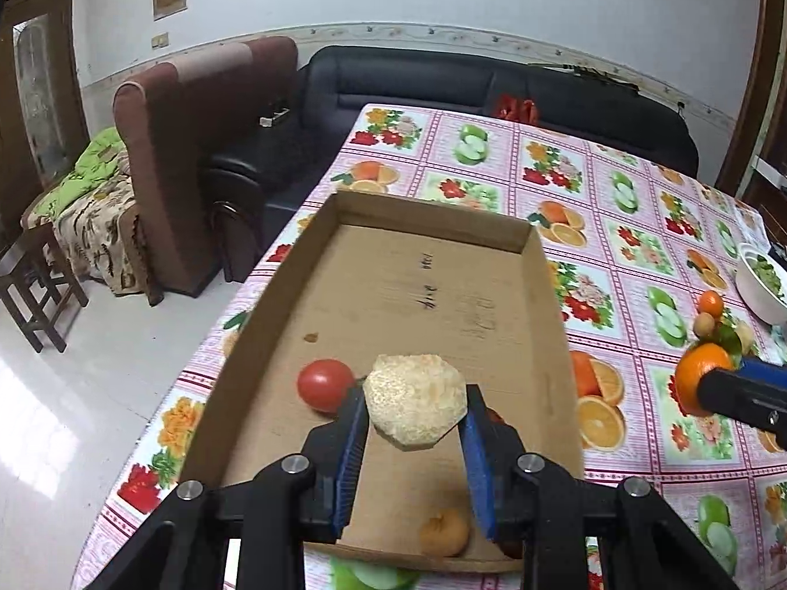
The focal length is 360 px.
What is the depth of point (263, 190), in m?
1.117
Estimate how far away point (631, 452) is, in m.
0.211
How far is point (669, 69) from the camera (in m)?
1.130
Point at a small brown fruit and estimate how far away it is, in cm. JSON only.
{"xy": [443, 530], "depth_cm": 15.0}
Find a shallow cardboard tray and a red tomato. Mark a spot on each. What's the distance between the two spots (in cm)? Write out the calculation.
Shallow cardboard tray: pixel (537, 272), depth ≈ 30.6 cm
Red tomato: pixel (325, 384), depth ≈ 19.9 cm
Difference across the image ≈ 17.8 cm
Depth difference = 30.6 - 19.9 = 10.7 cm
Distance = √(difference across the image² + depth difference²) = √(17.8² + 10.7²) = 20.8 cm
